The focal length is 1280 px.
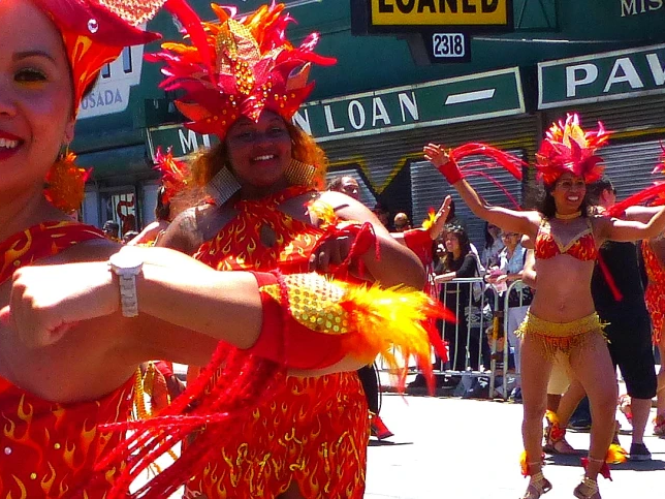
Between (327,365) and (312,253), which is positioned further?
(312,253)

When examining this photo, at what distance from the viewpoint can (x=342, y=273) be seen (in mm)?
3744

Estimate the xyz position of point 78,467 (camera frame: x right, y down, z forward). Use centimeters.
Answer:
(-42, 36, 214)

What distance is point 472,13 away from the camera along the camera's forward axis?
50.2ft

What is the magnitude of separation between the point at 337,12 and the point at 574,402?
11.8 m

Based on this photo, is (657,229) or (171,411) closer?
(171,411)

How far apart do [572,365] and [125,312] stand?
5970mm

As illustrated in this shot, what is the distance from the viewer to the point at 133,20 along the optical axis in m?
2.27

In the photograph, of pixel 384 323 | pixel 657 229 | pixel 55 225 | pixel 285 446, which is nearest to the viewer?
pixel 384 323

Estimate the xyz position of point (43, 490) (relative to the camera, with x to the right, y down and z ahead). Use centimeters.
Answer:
(-48, 40, 211)

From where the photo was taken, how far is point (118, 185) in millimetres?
24134

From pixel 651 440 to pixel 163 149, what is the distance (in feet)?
45.9

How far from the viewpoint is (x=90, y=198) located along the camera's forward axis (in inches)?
985

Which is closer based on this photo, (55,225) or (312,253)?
(55,225)

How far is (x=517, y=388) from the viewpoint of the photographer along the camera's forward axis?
1213cm

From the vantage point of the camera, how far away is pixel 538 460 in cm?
728

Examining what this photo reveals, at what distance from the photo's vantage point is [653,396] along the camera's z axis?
8793 mm

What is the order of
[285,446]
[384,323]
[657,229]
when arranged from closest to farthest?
[384,323] → [285,446] → [657,229]

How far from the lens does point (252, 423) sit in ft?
12.9

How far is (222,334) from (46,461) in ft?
1.44

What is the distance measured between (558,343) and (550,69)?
8.81 metres

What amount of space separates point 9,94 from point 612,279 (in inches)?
278

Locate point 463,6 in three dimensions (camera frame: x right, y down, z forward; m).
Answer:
(1.57, -2.91, 15.30)
